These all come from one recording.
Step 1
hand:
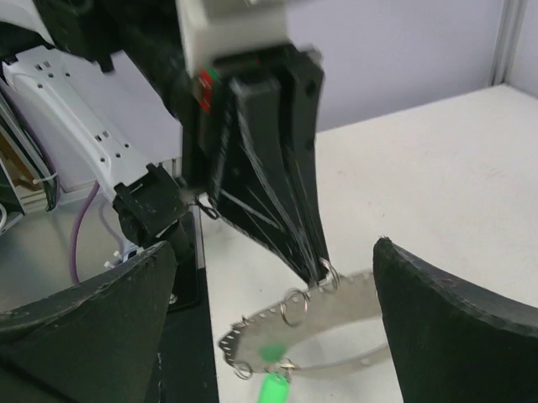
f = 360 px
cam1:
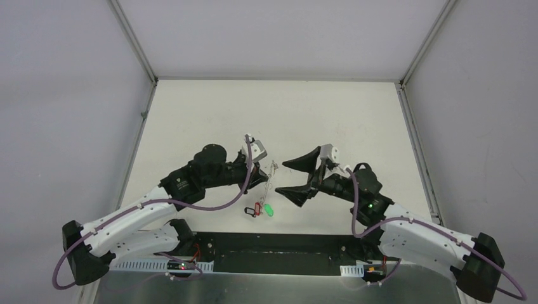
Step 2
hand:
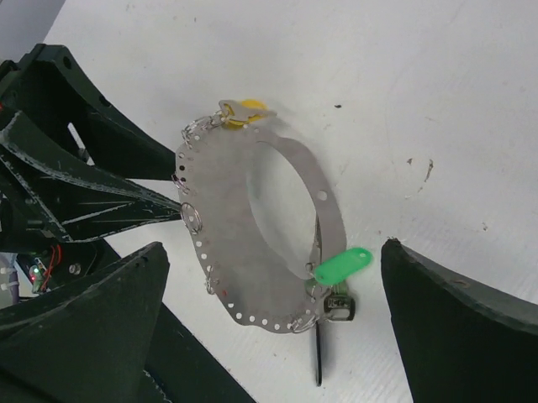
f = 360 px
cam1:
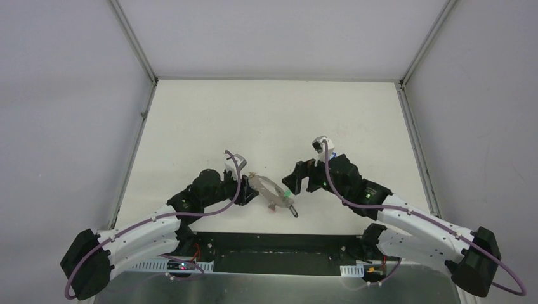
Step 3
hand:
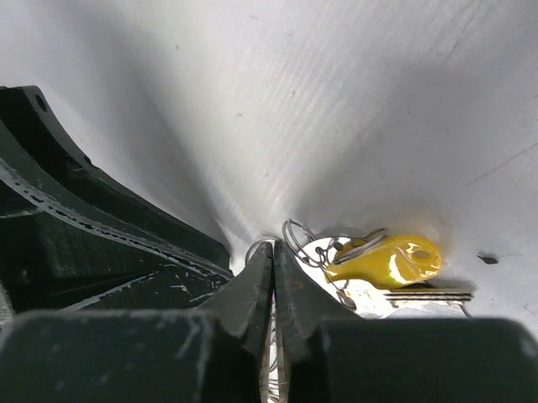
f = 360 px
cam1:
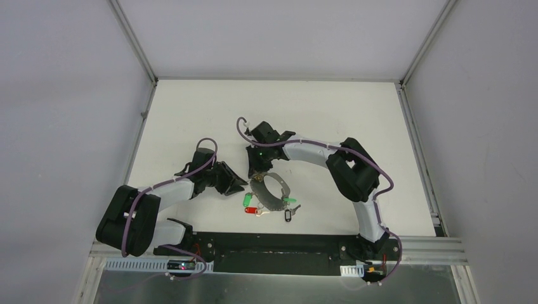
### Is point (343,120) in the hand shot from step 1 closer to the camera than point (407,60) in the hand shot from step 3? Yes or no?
No.

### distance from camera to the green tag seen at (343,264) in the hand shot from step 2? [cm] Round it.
28

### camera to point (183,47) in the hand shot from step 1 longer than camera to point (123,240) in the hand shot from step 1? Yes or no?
No.

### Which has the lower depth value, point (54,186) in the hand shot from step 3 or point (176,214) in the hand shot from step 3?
point (54,186) in the hand shot from step 3

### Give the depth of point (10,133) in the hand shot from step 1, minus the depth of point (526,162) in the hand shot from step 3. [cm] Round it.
57

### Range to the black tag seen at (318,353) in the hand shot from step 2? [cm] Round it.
28

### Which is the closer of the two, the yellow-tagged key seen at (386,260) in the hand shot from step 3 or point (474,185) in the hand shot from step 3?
point (474,185) in the hand shot from step 3

